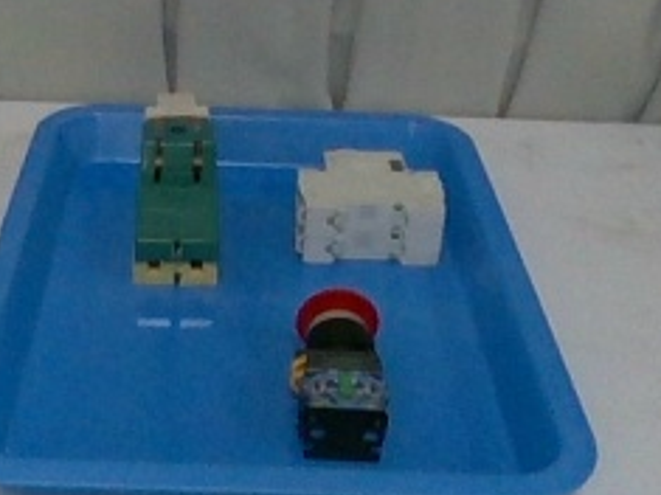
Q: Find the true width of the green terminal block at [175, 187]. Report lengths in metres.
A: Around 0.042 metres
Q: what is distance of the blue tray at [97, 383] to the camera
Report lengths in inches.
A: Around 20.1 inches
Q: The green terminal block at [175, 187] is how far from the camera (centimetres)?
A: Around 60.5 centimetres
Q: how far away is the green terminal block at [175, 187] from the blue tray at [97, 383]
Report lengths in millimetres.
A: Around 136 millimetres
